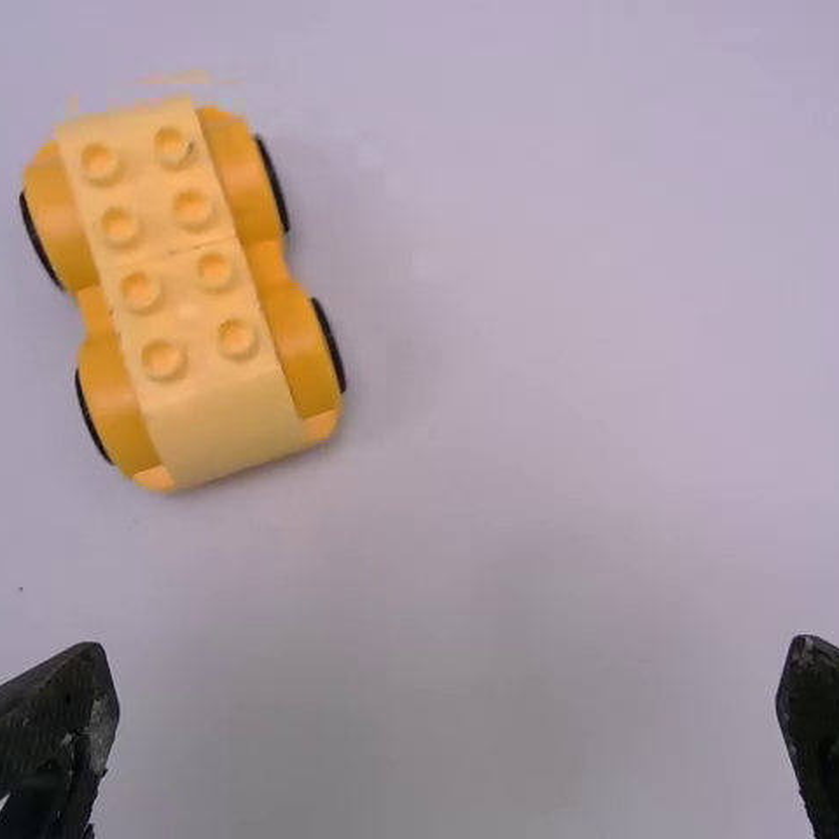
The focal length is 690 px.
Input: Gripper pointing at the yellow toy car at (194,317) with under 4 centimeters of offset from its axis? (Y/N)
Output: N
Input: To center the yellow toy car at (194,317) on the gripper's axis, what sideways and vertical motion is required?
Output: The alignment correction needed for the yellow toy car at (194,317) in the end effector's frame is 0.056 meters left and 0.029 meters up.
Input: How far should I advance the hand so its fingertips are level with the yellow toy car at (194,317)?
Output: Only counting the approach direction, the yellow toy car at (194,317) is forward of the fingertip plane by 0.076 meters.
